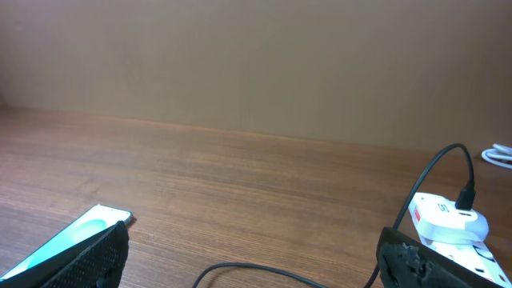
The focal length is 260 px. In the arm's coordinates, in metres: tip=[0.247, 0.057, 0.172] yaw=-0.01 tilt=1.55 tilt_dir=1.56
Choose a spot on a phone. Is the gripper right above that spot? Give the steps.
Phone: at (102, 216)
Where the gripper would land: below the image
Offset right in the image ≈ -0.209 m
Offset up in the image ≈ 0.209 m
Image right, in the arm's axes = (cos(yaw), sin(yaw)) = (cos(-0.01), sin(-0.01)) = (1.000, -0.010)
Image up, in the arm's axes = (-sin(yaw), cos(yaw)) = (0.010, 1.000)
Move = offset right × image right + offset up × image up = -0.209 × (1.000, -0.010) + 0.209 × (0.010, 1.000) = (-0.207, 0.211) m
New position = tip + move = (0.247, 0.057) + (-0.207, 0.211) = (0.040, 0.268) m
Length of the move = √((-0.207)² + 0.211²) = 0.296 m
Lined up (within 0.02 m)? 0.296 ≥ 0.02, so no
